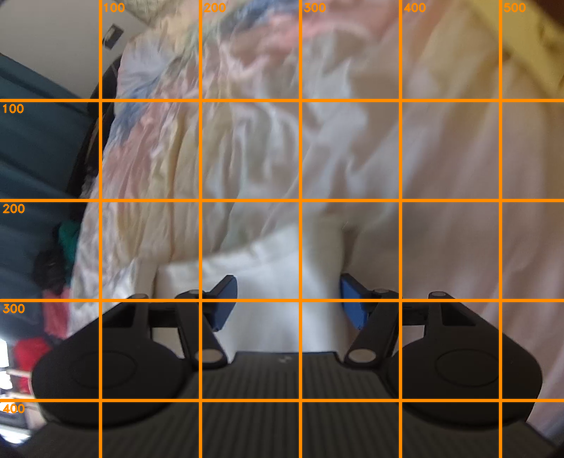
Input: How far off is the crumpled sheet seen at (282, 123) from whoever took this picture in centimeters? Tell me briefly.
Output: Maybe 25 centimeters.
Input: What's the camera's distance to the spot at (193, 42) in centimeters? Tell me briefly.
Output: It's 53 centimeters away.
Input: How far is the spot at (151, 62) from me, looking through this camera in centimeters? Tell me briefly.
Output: 59 centimeters from the camera.
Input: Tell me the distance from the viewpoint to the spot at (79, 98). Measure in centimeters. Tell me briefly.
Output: Its depth is about 130 centimeters.
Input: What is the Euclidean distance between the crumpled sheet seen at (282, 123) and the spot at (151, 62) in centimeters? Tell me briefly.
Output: 63 centimeters or so.
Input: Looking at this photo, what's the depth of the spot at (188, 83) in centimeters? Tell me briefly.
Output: That's 45 centimeters.
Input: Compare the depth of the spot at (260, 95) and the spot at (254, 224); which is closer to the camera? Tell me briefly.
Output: I'd say the spot at (254, 224).
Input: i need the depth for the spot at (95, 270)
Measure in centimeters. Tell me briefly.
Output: The depth is 45 centimeters.
